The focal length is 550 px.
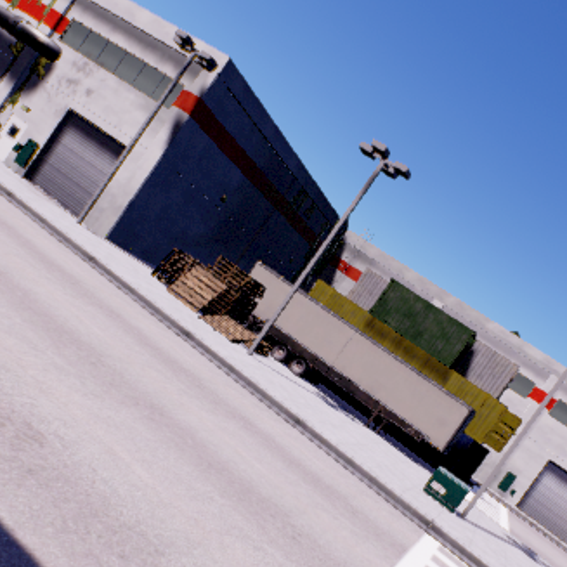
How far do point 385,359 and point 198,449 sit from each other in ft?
69.3

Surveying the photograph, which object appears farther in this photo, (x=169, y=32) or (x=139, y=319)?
(x=169, y=32)

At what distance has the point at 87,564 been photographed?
506 cm

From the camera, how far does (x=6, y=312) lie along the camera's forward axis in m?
10.6

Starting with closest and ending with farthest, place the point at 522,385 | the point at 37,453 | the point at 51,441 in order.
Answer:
the point at 37,453, the point at 51,441, the point at 522,385

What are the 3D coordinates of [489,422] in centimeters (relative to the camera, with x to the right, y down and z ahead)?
(1225, 825, 3068)

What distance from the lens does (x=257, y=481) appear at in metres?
9.97

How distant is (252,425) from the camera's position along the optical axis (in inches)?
537

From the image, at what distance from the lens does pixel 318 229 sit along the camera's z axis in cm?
4612

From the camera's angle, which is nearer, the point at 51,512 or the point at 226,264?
the point at 51,512

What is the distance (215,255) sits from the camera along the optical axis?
3778 cm

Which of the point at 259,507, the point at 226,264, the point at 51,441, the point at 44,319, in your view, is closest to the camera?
the point at 51,441

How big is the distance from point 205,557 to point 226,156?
96.5ft

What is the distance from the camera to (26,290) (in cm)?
1284

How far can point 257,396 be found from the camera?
17261 millimetres

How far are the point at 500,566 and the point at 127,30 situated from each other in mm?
31941

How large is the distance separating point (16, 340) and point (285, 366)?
19.2 m

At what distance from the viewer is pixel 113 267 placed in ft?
72.9

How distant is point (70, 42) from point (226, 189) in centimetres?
1116

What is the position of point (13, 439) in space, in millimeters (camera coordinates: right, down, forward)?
(-2982, 1804, 6484)

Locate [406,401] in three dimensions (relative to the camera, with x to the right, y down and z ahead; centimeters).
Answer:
(663, 638, 2843)

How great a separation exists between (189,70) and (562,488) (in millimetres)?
36593

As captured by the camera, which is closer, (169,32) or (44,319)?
(44,319)
